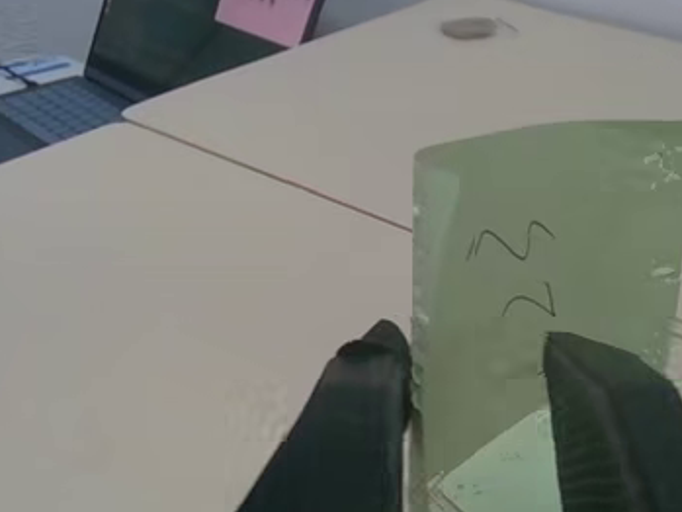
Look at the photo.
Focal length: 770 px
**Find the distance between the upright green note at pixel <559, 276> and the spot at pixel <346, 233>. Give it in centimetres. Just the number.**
24.0

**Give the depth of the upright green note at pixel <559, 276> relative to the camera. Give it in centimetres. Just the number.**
12.4

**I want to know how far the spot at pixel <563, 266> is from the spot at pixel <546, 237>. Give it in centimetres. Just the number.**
0.7

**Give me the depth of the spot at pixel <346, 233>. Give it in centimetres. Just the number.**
36.1

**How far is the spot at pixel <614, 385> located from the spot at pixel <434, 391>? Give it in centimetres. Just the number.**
3.6

